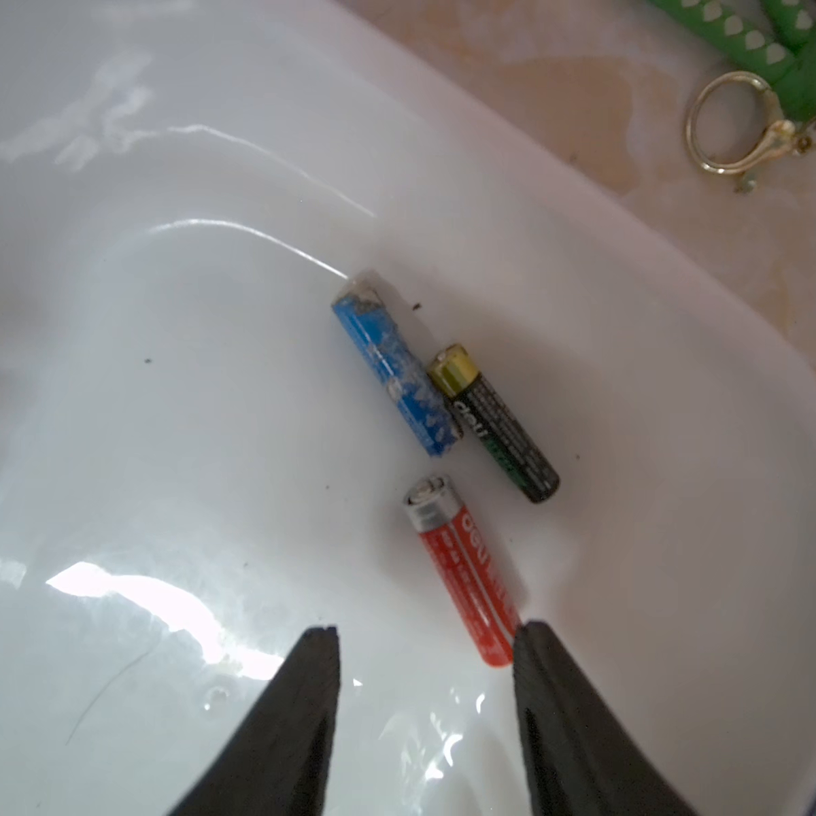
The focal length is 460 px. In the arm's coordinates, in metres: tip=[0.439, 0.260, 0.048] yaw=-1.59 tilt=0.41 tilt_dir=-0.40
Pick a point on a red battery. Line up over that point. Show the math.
Red battery: pixel (437, 511)
Where the gripper would land: (406, 589)
Gap right in the picture: about 0.006 m
Gap up in the picture: about 0.025 m
Picture right, in the arm's axes = (cos(yaw), sin(yaw)) = (cos(-1.59), sin(-1.59)) = (-0.019, -1.000)
Picture up, in the arm's axes = (-sin(yaw), cos(yaw)) = (1.000, -0.019)
Move = gap right * picture right + gap up * picture up = 0.006 * (-0.019, -1.000) + 0.025 * (1.000, -0.019) = (0.025, -0.006) m
New position = tip + move = (0.439, 0.260) + (0.025, -0.006) = (0.464, 0.254) m
Length of the move = sqrt(0.025^2 + (-0.006)^2) = 0.026 m
Lined up before the move (within 0.02 m)? 0.026 >= 0.02, so no
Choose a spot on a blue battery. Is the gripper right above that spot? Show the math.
Blue battery: pixel (360, 310)
Where the gripper would land: (406, 589)
Gap right in the picture: about -0.013 m
Gap up in the picture: about 0.069 m
Picture right, in the arm's axes = (cos(yaw), sin(yaw)) = (cos(-1.59), sin(-1.59)) = (-0.019, -1.000)
Picture up, in the arm's axes = (-sin(yaw), cos(yaw)) = (1.000, -0.019)
Move = gap right * picture right + gap up * picture up = -0.013 * (-0.019, -1.000) + 0.069 * (1.000, -0.019) = (0.069, 0.012) m
New position = tip + move = (0.439, 0.260) + (0.069, 0.012) = (0.508, 0.272) m
Length of the move = sqrt(0.069^2 + 0.012^2) = 0.070 m
Lined up (within 0.02 m)? 0.070 >= 0.02, so no
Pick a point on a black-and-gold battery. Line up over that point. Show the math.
Black-and-gold battery: pixel (482, 412)
Where the gripper would land: (406, 589)
Gap right in the picture: about 0.016 m
Gap up in the picture: about 0.047 m
Picture right, in the arm's axes = (cos(yaw), sin(yaw)) = (cos(-1.59), sin(-1.59)) = (-0.019, -1.000)
Picture up, in the arm's axes = (-sin(yaw), cos(yaw)) = (1.000, -0.019)
Move = gap right * picture right + gap up * picture up = 0.016 * (-0.019, -1.000) + 0.047 * (1.000, -0.019) = (0.047, -0.017) m
New position = tip + move = (0.439, 0.260) + (0.047, -0.017) = (0.486, 0.243) m
Length of the move = sqrt(0.047^2 + (-0.017)^2) = 0.050 m
Lined up before the move (within 0.02 m)? 0.050 >= 0.02, so no
